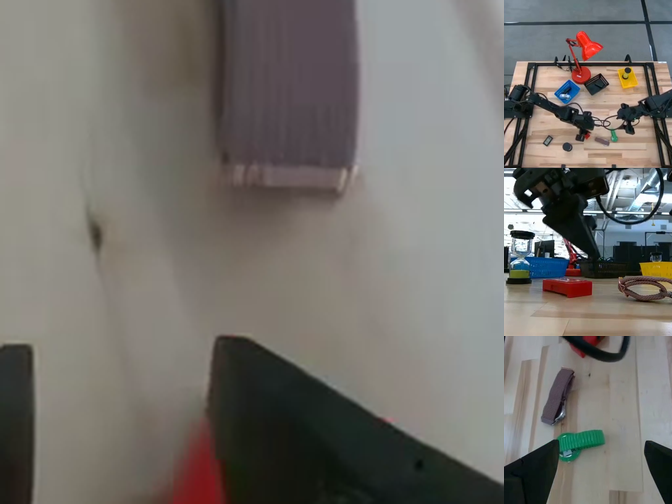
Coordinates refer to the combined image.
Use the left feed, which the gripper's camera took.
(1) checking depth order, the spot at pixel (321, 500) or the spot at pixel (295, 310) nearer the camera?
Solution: The spot at pixel (321, 500)
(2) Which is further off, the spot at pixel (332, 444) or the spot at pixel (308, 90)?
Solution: The spot at pixel (308, 90)
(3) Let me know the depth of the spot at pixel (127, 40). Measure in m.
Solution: 0.172 meters
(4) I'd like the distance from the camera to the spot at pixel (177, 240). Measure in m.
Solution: 0.166 meters
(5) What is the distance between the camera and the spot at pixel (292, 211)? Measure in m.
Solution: 0.174 meters
